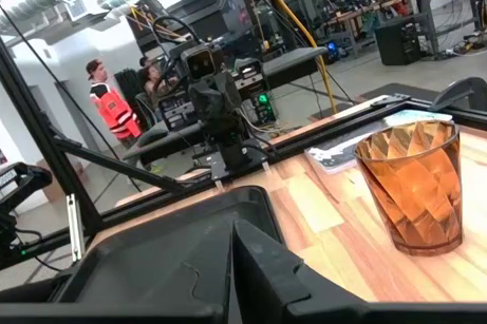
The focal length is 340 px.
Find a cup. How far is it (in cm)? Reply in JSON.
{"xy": [401, 145], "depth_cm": 35.4}
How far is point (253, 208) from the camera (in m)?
0.572
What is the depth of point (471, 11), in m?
3.971
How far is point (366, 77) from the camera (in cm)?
446.2
